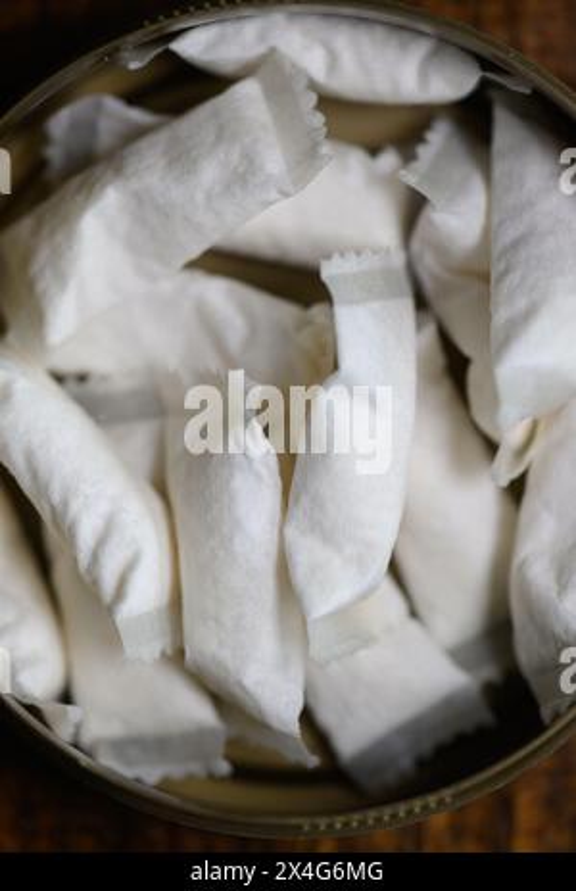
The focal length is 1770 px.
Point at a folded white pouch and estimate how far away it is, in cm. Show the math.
Position in the image: (369, 459)
Edge pixels: (323, 659), (384, 256)
Size in the image = √((384 − 323)² + (659 − 256)²) = 408 px
Actual size ≈ 3.3 cm
Distance from the camera = focal length × actual size ÷ size in the image = 1770 × 3.3 ÷ 408 = 14.3 cm
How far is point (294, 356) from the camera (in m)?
0.152
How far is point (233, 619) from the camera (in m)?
0.145
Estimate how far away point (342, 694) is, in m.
0.154
